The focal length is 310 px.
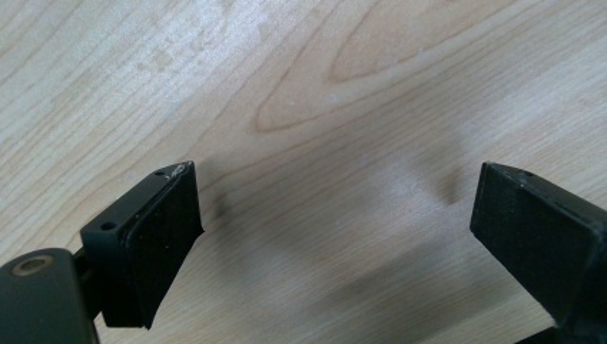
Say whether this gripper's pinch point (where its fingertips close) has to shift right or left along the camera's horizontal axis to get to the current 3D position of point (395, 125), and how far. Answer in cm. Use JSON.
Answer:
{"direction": "right", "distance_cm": 2.0}

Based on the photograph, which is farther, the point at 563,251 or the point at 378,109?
the point at 378,109

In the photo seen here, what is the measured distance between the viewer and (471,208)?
10.9 cm

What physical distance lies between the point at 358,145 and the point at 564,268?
6.0cm

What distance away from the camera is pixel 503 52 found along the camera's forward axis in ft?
0.301

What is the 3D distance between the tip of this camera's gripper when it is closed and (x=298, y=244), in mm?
22

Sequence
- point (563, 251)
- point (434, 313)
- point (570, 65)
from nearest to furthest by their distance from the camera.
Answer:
1. point (563, 251)
2. point (570, 65)
3. point (434, 313)

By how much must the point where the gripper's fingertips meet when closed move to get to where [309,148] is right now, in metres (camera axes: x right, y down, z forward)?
(-0.008, -0.015, -0.011)

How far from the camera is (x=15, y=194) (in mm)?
109

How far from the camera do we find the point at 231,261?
11.7 cm

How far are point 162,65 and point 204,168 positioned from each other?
0.034m

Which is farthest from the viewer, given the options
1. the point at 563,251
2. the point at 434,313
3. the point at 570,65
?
the point at 434,313

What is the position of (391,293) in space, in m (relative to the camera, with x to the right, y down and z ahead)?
(0.034, 0.047, 0.120)

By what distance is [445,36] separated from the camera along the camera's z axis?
91 millimetres

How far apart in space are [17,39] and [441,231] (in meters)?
0.149

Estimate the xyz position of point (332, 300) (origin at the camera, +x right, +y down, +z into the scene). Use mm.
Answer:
(11, 50, 121)

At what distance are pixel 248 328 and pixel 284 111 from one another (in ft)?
0.294

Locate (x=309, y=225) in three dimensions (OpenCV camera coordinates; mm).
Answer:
(2, 19, 111)

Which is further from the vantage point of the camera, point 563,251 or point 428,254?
point 428,254

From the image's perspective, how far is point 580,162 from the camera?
0.102m

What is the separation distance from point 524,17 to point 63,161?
15.2 centimetres

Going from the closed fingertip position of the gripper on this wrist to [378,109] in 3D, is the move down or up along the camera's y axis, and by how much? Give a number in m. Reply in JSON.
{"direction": "up", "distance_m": 0.027}

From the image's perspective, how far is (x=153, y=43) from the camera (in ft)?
0.304

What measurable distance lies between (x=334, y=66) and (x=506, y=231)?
6.5 cm

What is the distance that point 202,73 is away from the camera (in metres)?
0.095

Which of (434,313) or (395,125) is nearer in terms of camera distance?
(395,125)

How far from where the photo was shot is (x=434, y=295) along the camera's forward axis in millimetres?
120
